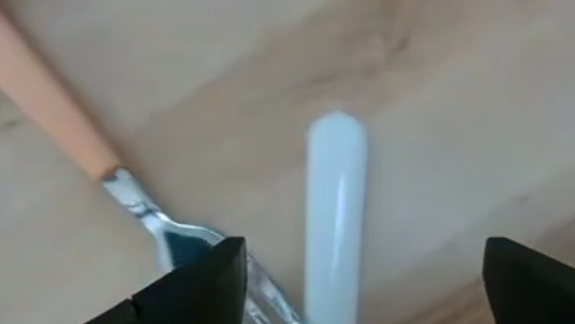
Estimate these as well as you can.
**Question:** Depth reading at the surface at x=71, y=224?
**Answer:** 0.166m

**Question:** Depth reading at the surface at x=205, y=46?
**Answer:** 0.174m

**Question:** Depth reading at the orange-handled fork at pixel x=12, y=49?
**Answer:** 0.180m

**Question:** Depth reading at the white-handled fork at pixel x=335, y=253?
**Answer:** 0.145m

